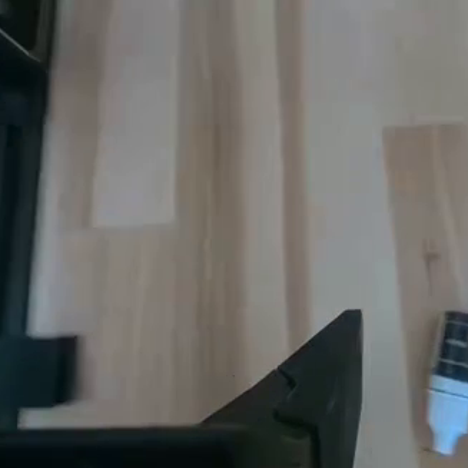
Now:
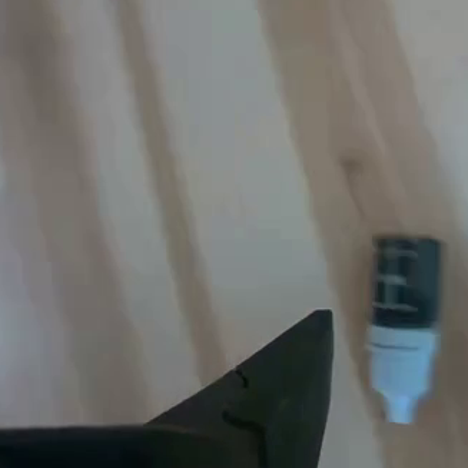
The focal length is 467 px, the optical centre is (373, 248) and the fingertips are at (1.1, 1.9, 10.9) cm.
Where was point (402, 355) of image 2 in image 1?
[452, 400]
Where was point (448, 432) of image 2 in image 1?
out of view
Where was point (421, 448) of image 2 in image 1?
out of view
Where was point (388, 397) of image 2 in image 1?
[438, 431]
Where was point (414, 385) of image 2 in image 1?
[458, 426]
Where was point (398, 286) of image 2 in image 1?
[459, 348]
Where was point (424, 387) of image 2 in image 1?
[465, 428]
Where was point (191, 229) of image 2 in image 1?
[306, 277]
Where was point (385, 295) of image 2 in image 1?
[449, 354]
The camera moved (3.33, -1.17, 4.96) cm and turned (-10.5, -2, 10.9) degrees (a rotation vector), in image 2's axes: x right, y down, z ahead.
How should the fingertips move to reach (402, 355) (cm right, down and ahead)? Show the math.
Same point in image 1: (452, 400)
Lens distortion: small
With the camera's turn undone = (452, 400) rotated by (10.5, 2, -10.9) degrees = (484, 293)
Shift in x = 484 - 402 = 82 px
Pixels from centre = 484 - 373 = 111 px
Depth = (focal length * move right - pixels from centre * move ahead) / shift = (467 * 3.33 - 111 * 4.96) / 82 = (1555.11 - 550.56) / 82 = 1004.55 / 82 = 12.3 cm
Right of the camera = (x - centre x) * depth / focal length = (402 - 373) * 12.3 / 467 = 0.8 cm
Down from the camera = (y - centre y) * depth / focal length = (355 - 248) * 12.3 / 467 = 2.8 cm
Offset = (right, down, depth) - fingertips = (0.8, 2.8, 12.3) - (1.1, 1.9, 10.9) = (-0.3, 0.9, 1.4) cm
Would closing now pinch that exact spot? maybe
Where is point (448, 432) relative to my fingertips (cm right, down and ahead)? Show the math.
Same point in image 1: out of view, so can't triangulate
Estimated depth ~ 13.2 cm
Right of the camera = (x - centre x) * depth / focal length = (448 - 373) * 13.2 / 467 = 2.1 cm
Down from the camera = (y - centre y) * depth / focal length = (432 - 248) * 13.2 / 467 = 5.2 cm
Offset = (right, down, depth) - fingertips = (2.1, 5.2, 13.2) - (1.1, 1.9, 10.9) = (1.0, 3.3, 2.3) cm
Would closing now pinch that exact spot? no
